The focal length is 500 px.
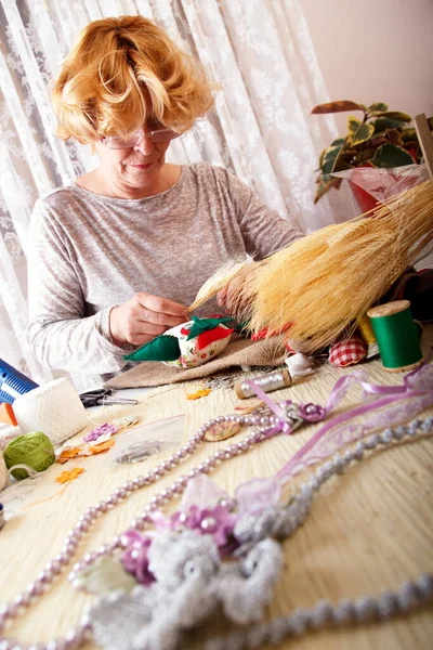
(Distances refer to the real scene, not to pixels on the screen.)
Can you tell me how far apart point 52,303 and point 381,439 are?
0.90 m

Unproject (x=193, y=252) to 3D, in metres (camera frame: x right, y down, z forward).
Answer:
(-0.06, -0.18, 1.25)

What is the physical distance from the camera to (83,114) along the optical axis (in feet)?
3.29

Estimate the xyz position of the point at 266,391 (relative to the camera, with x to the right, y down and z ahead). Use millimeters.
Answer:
(72, 95, 708)

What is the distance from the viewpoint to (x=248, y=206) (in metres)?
1.36

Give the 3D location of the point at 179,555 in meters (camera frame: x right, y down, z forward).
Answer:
(-0.02, 0.15, 0.32)

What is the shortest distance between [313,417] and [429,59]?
6.02 ft

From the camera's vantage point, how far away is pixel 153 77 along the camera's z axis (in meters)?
0.98

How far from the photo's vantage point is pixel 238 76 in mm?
1657

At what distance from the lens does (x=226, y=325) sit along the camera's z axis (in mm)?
961

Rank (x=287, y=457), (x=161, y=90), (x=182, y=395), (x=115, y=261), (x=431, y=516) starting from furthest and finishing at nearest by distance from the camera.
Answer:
(x=115, y=261), (x=161, y=90), (x=182, y=395), (x=287, y=457), (x=431, y=516)

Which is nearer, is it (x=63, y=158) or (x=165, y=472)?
(x=165, y=472)

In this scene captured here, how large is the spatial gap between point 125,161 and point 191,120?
0.57ft

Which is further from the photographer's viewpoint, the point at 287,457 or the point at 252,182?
the point at 252,182

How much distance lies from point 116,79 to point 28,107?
30.3 inches

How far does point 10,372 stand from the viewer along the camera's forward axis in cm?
97

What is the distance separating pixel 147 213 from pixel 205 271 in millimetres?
204

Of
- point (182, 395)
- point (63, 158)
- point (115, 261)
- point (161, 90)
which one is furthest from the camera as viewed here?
point (63, 158)

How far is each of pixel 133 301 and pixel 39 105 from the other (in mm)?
1034

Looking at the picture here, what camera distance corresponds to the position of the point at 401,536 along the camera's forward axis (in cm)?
33

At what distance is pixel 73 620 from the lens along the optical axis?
346 millimetres

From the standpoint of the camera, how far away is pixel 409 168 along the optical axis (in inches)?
29.5
